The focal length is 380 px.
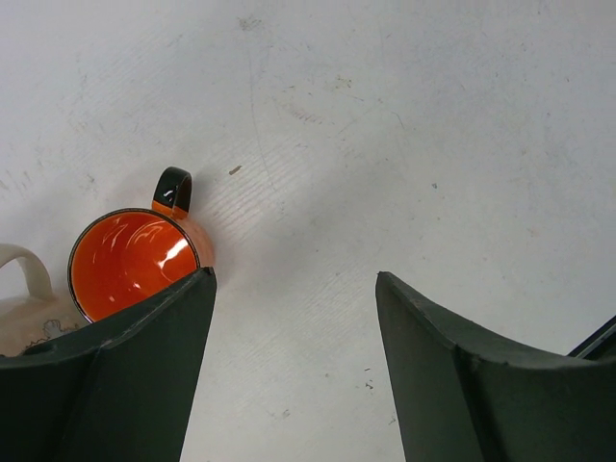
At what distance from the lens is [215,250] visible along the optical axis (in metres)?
0.339

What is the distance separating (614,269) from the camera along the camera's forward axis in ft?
1.229

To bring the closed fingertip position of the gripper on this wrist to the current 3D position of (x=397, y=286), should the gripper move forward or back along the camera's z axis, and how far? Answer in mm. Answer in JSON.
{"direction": "back", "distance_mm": 28}

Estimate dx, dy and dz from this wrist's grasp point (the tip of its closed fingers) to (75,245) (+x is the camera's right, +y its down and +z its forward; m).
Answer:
(-0.146, -0.010, 0.096)

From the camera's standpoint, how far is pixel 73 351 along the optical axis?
7.1 cm

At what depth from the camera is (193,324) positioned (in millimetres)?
125

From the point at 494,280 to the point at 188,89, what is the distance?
334mm

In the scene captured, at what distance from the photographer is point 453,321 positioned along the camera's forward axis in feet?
0.301

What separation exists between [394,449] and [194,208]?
0.299 meters

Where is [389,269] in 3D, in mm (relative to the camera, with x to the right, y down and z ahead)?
(78, 31, 354)

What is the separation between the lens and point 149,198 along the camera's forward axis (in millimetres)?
331

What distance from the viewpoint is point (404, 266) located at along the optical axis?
35.5 centimetres

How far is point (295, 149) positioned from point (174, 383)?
263 millimetres

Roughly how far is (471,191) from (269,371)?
0.830 ft

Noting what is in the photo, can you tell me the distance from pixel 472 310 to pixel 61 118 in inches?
16.16

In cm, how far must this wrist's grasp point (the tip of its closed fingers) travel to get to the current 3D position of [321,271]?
20.1

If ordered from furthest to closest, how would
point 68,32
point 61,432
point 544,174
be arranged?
point 544,174
point 68,32
point 61,432

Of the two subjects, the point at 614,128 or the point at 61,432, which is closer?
the point at 61,432

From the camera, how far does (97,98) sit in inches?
12.67

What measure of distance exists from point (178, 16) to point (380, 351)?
13.83 inches

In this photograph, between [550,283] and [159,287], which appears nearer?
[159,287]

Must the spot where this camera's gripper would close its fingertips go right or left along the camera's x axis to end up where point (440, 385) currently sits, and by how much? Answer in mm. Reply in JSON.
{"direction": "right", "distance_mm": 33}

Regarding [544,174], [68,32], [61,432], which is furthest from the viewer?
[544,174]

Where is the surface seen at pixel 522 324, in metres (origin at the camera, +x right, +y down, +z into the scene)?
(0.213, 0.088, 0.370)

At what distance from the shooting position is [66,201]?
1.066 feet

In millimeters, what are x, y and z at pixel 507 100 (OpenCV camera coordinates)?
(190, -127, 354)

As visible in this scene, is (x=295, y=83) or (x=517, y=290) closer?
(x=295, y=83)
